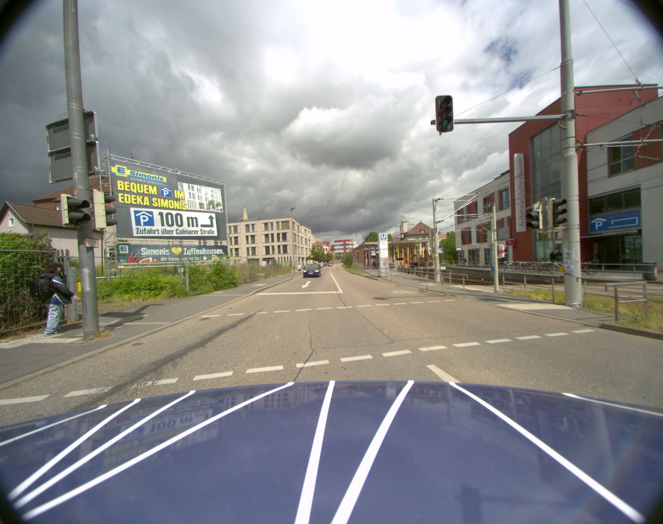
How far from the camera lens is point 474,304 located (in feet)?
27.7

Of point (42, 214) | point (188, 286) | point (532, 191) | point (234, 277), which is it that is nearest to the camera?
point (188, 286)

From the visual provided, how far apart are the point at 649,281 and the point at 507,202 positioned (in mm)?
20882

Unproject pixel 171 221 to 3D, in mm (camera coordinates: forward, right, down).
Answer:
(14058, -9763, -2581)

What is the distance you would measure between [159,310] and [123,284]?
201 inches

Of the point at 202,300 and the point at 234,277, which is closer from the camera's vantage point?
the point at 202,300

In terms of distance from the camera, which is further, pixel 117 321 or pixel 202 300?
pixel 202 300

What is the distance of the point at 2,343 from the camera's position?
5199 mm

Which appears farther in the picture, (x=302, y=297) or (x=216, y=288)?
(x=216, y=288)

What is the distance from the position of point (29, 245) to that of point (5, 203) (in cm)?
2019

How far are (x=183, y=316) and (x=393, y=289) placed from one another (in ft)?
34.6

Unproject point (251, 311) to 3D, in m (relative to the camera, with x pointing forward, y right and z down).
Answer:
(8.39, -2.92, 1.68)

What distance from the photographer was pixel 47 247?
238 inches

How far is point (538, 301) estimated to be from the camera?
8.55m

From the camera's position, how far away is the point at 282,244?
215 ft

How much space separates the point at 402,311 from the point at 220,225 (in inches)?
558

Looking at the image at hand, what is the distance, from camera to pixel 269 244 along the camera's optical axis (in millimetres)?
66125

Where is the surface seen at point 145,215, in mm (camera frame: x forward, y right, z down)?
(13116, -10538, -2760)

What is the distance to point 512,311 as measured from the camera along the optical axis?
725 cm

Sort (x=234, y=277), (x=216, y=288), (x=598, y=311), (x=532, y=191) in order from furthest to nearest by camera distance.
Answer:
(x=532, y=191) > (x=234, y=277) > (x=216, y=288) > (x=598, y=311)

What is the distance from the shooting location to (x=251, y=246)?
67402mm

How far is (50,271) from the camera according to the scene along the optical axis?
592 cm

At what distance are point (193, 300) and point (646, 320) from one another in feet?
49.8
